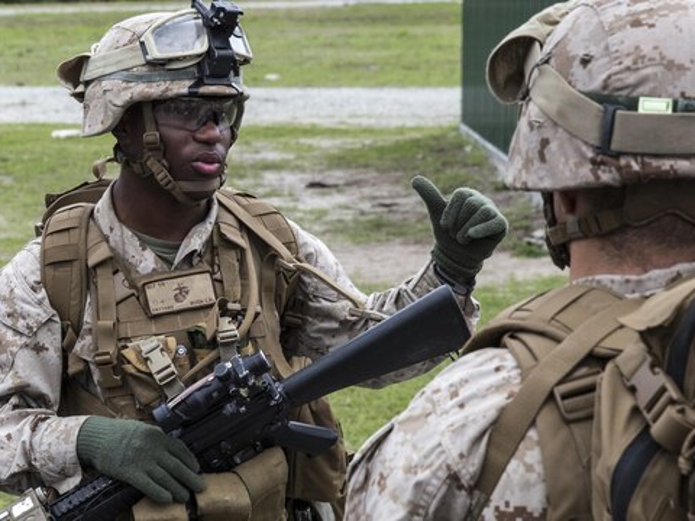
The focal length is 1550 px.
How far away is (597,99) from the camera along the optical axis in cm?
217

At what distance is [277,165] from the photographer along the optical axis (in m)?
15.5

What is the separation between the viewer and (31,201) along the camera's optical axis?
44.1 ft

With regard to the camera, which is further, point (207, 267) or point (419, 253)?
point (419, 253)

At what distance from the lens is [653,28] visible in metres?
2.17

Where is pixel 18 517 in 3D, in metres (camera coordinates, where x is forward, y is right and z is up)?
(3.34, -0.71, -0.55)

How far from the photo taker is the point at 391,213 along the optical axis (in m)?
12.8

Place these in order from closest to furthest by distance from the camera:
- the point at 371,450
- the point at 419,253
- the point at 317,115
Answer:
the point at 371,450 → the point at 419,253 → the point at 317,115

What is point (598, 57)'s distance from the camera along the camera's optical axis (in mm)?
2192

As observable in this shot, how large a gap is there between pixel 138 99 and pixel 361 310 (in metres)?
0.73

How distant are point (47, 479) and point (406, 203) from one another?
32.7 feet

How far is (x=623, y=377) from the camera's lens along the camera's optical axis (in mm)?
1961

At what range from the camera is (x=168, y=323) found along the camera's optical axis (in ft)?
11.7

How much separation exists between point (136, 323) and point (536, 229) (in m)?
8.17

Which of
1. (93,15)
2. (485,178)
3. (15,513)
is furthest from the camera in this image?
(93,15)

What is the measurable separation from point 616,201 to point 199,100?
1678 millimetres

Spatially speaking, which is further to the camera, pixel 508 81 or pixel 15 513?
pixel 15 513

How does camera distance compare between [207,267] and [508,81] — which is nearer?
[508,81]

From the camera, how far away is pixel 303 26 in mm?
33661

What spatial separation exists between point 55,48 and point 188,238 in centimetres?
2684

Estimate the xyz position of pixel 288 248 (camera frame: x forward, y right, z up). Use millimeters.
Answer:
(3764, -142, 30)

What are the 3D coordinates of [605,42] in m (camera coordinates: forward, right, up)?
(2.19, 0.36, 0.31)

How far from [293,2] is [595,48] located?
39.9m
